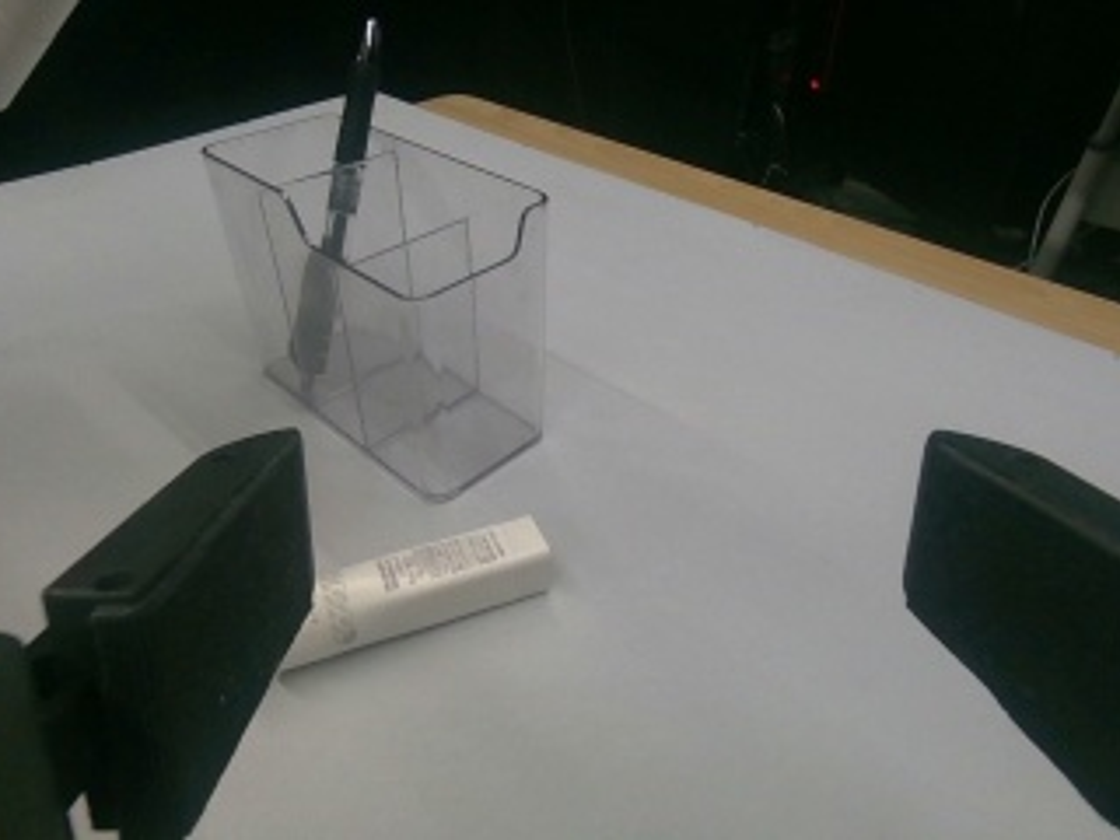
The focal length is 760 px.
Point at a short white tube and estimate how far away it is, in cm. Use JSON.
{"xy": [428, 582], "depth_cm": 22.5}
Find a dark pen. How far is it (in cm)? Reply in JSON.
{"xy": [341, 194], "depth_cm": 28.9}
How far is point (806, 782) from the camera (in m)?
0.200
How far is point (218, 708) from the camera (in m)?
0.069
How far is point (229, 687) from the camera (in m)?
0.070
